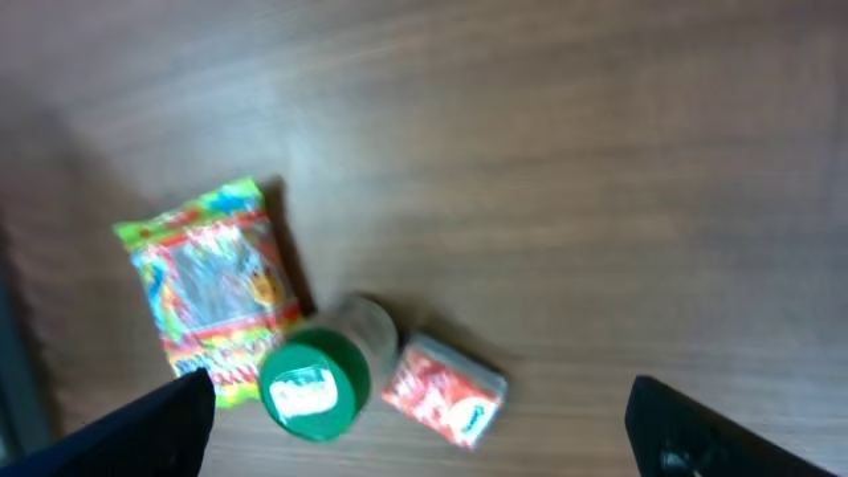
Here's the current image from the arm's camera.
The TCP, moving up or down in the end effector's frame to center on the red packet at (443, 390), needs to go 140 millimeters down.
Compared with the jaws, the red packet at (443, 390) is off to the right.
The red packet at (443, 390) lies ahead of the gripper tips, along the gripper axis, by 145 millimeters.
